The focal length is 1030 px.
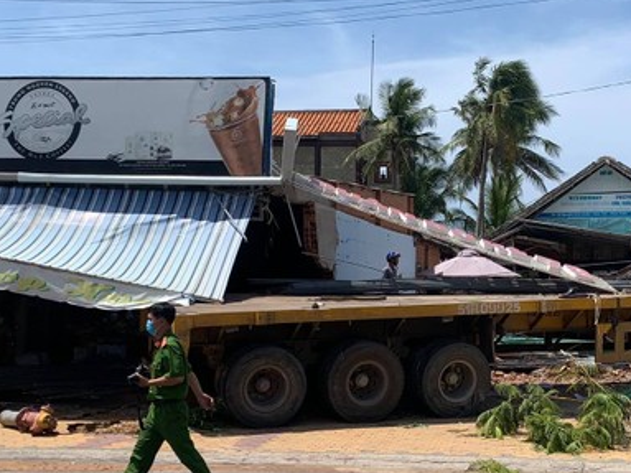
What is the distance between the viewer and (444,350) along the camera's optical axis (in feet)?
43.0

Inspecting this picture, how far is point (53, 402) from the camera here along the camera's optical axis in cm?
1449

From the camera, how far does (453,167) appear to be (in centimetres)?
3931

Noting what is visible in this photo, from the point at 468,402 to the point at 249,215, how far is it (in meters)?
4.33

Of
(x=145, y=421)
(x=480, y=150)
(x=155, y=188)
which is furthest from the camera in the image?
(x=480, y=150)

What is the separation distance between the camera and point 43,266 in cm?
1295

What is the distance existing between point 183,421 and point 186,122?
9.23 meters

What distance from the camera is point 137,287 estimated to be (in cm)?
1256

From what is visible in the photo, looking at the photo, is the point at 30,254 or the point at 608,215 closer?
the point at 30,254

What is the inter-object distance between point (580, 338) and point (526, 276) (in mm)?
1370

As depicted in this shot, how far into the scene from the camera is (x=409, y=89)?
41469mm

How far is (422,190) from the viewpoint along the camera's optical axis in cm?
4192

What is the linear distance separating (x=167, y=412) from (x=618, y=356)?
27.1ft

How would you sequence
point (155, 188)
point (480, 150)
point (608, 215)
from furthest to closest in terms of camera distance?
point (480, 150) → point (608, 215) → point (155, 188)

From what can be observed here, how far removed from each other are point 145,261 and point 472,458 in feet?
17.7

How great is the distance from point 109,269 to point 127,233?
1594 mm

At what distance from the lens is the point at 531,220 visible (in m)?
31.2

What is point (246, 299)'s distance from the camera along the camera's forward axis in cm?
1360

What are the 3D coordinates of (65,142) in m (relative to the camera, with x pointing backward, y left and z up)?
(-16.62, 3.88, 1.46)

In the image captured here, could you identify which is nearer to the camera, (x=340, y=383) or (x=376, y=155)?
(x=340, y=383)

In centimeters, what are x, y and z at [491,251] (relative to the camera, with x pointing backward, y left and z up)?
(-1529, -263, -22)

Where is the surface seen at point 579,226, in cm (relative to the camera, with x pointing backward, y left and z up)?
(-3155, -818, 32)

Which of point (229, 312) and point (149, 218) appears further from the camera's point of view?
point (149, 218)
